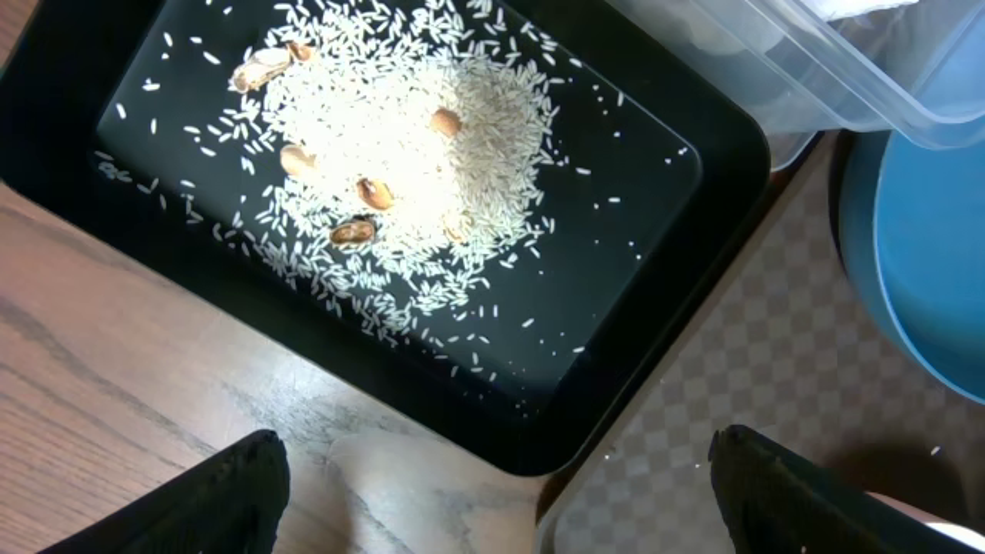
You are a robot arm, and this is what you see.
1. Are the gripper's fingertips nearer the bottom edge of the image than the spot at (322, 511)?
No.
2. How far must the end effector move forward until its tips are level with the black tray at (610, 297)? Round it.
15 centimetres.
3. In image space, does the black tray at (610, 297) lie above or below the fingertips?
Above.
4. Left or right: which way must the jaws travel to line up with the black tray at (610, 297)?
Right.
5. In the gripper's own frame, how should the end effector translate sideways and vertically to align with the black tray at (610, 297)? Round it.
Right by 6 centimetres; down by 5 centimetres.
